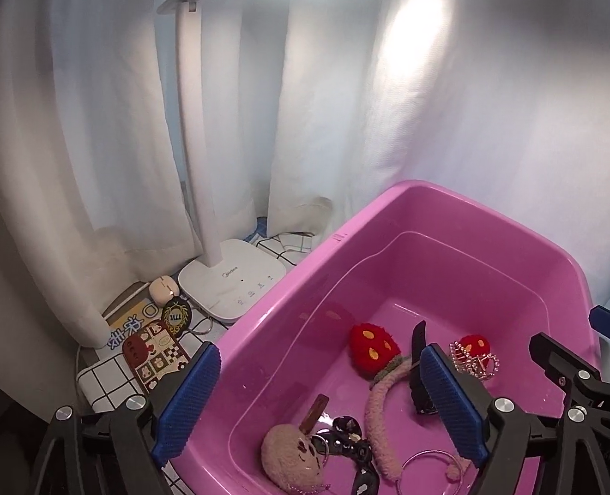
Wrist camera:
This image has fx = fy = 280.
What's the range from the camera to the pink plastic tub at 274,293?
(A) 36.4 centimetres
(B) 17.4 centimetres

(B)

depth of the plush keychain at 290,460
(A) 18.7 centimetres
(B) 5.2 centimetres
(C) 35.4 centimetres
(D) 9.9 centimetres

(A)

Estimate depth: the black patterned strap at 361,486.
(A) 11.1 centimetres
(B) 20.1 centimetres

(B)

Given the dark oval badge at 178,318 and the beaded hair clip at 478,361, return the one farther from the camera.
(A) the beaded hair clip
(B) the dark oval badge

(B)

In the actual world, the black patterned strap at 361,486 is how far from the plush keychain at 290,460?
(A) 14.2 centimetres
(B) 9.1 centimetres

(B)

I want the one farther from the camera, the checked card at 154,356 or the white desk lamp at 232,283.
(A) the white desk lamp
(B) the checked card

(A)

Assess if the grid-patterned cloth at 104,380 is at a larger distance from the camera than the surface at 265,482.
(A) Yes
(B) No

(A)

What's the distance to the earbud case at 164,289 from the camera position?
(A) 20.4 centimetres
(B) 39.2 centimetres
(C) 75.2 centimetres
(D) 10.6 centimetres

(B)

